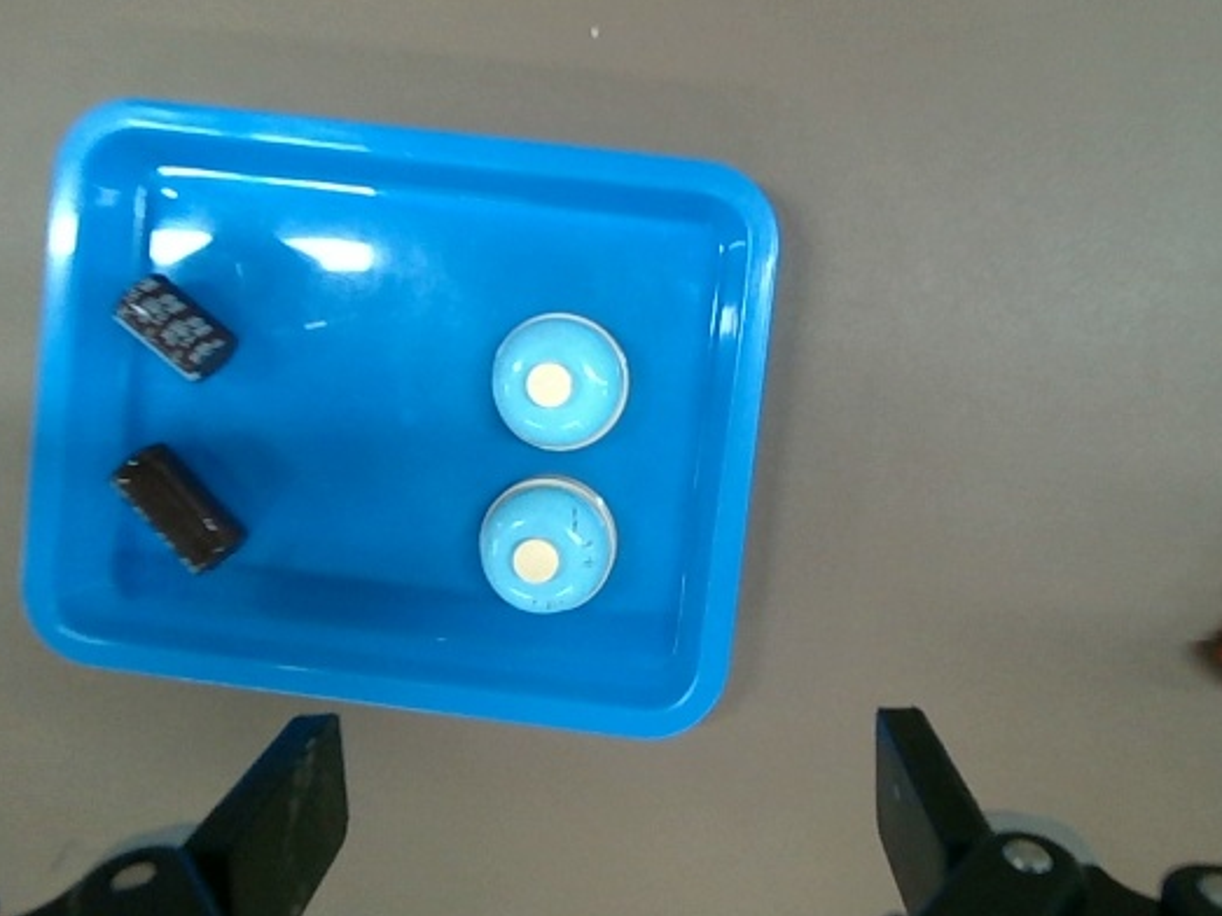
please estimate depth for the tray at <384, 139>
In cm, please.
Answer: 39.7
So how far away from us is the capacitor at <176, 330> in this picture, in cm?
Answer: 41.0
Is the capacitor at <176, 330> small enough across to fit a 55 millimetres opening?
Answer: yes
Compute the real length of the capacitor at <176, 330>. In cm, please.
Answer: 5.1
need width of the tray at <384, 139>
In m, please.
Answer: 0.324
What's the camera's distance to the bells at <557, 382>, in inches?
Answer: 15.4
